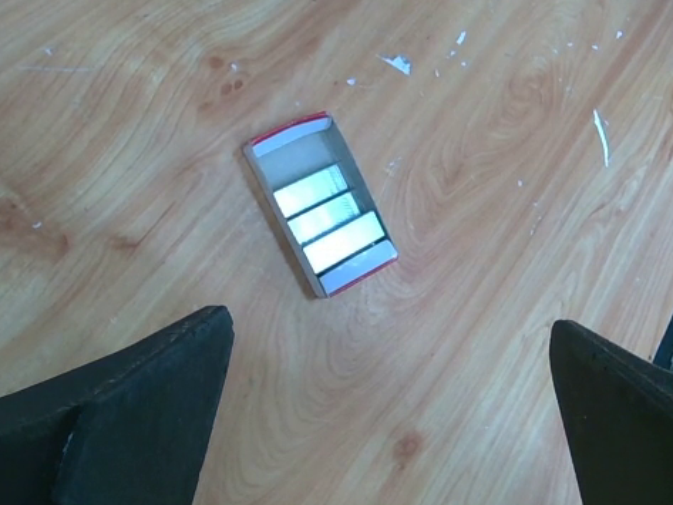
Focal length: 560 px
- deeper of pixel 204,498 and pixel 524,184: Pixel 524,184
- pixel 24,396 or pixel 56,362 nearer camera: Pixel 24,396
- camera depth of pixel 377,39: 25.3 cm
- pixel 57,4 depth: 20.1 cm
